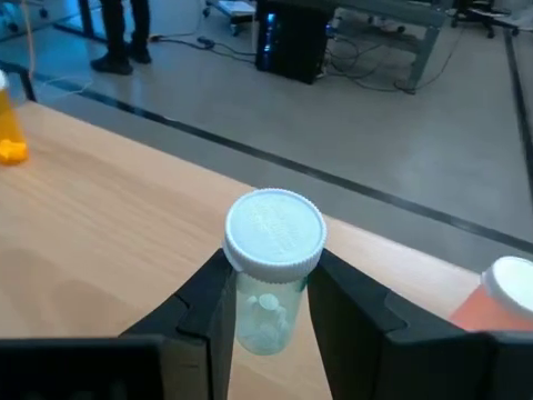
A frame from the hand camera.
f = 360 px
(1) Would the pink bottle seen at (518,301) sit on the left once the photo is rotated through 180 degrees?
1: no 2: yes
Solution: 2
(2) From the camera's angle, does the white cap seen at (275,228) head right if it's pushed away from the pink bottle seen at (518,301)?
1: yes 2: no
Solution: 2
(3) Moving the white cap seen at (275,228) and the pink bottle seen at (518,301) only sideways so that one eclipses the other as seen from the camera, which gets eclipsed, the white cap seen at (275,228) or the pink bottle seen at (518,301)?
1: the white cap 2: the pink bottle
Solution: 2
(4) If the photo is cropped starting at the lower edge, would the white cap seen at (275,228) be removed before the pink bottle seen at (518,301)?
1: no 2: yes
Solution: 1
